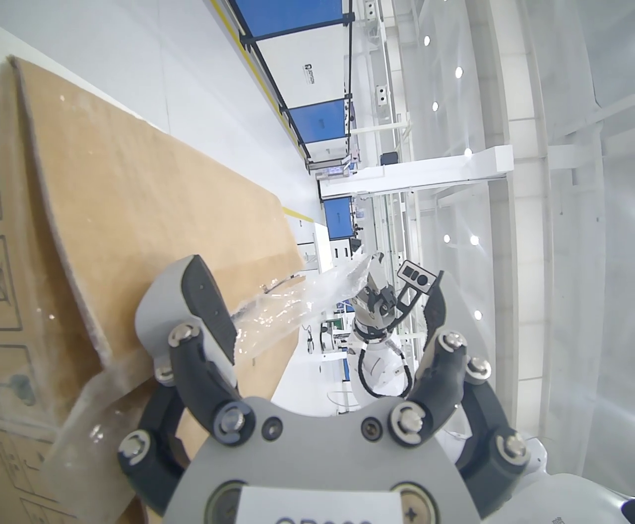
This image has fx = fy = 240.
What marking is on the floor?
a yellow line
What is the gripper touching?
It seems to be touching clear plastic film
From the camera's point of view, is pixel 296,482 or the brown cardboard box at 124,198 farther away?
the brown cardboard box at 124,198
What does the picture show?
A sideways view past a two-fingered gripper shows a cardboard box with clear plastic on it, another robot arm, and a bright white room with blue and white panels.
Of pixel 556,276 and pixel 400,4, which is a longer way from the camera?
pixel 400,4
